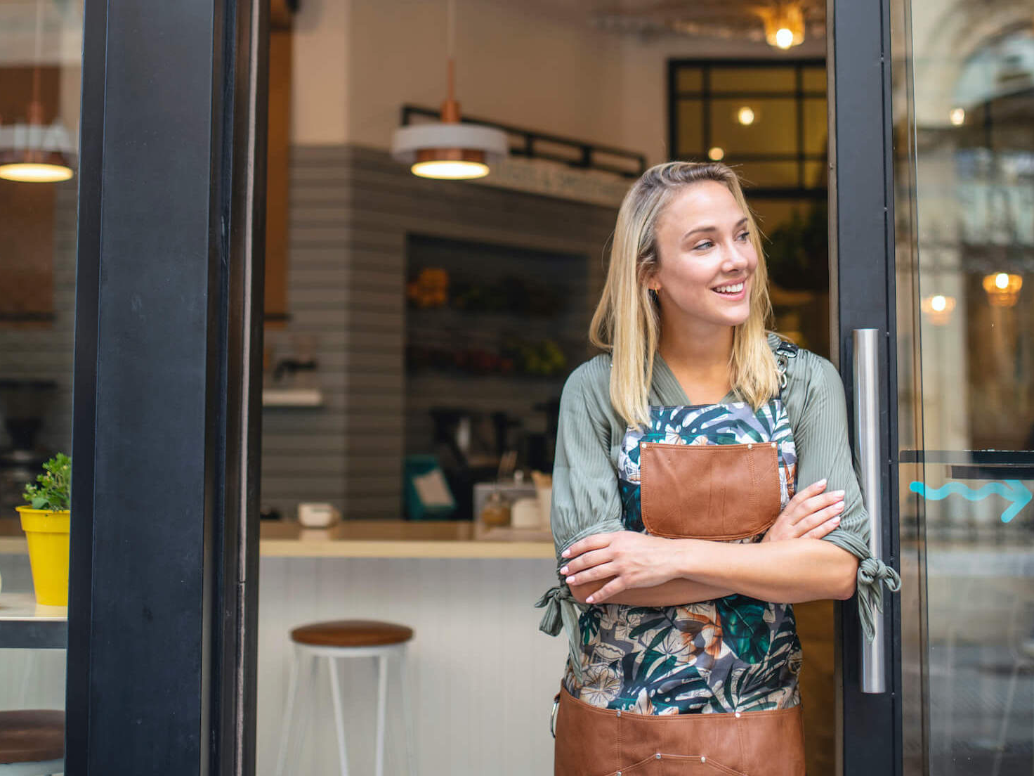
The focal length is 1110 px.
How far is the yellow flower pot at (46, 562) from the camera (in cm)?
195.0
